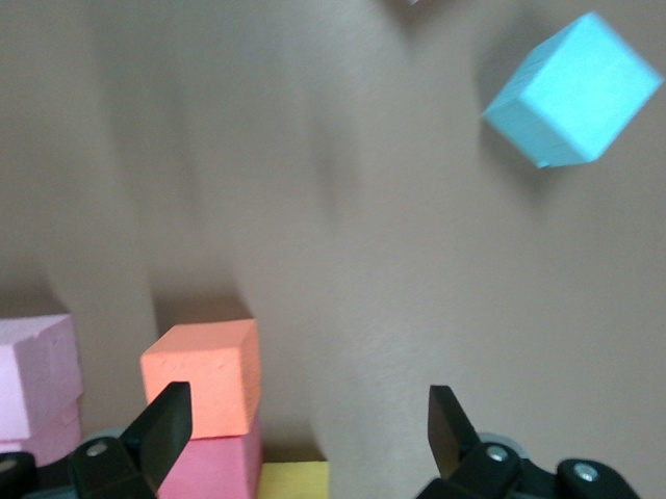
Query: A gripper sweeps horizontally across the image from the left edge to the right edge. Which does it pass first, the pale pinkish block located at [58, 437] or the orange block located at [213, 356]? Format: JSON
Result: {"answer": "the pale pinkish block"}
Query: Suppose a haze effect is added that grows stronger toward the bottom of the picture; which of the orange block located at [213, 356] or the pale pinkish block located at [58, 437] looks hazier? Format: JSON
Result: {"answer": "the pale pinkish block"}
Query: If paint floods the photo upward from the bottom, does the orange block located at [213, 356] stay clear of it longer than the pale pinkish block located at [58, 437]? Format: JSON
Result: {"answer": "yes"}
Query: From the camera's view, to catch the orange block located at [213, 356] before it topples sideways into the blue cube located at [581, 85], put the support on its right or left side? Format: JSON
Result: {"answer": "right"}
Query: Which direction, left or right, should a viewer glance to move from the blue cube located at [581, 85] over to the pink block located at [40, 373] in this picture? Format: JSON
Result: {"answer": "left"}
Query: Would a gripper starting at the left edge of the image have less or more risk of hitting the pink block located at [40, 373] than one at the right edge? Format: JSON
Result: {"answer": "more"}
